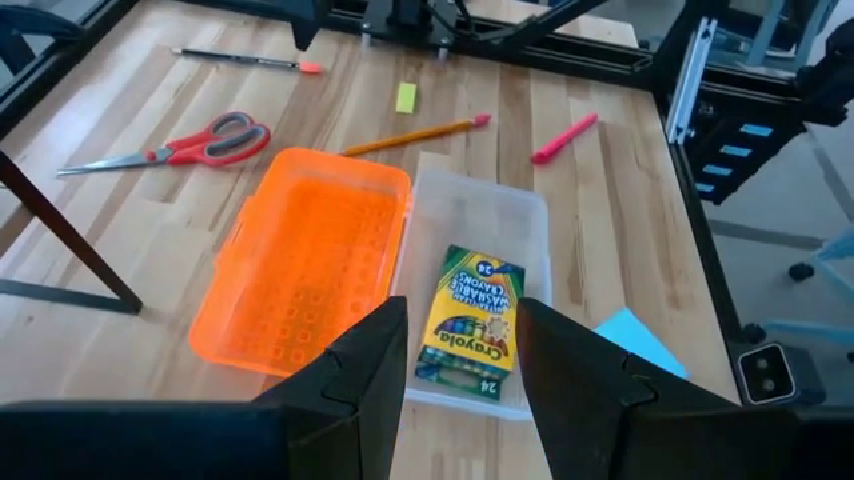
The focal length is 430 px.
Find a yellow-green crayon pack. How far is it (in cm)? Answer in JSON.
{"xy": [467, 358], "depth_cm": 33.2}
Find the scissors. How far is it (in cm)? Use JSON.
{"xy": [232, 139], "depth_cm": 45.1}
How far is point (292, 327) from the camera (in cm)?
35.8
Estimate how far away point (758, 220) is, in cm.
177.1
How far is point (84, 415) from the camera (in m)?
0.034
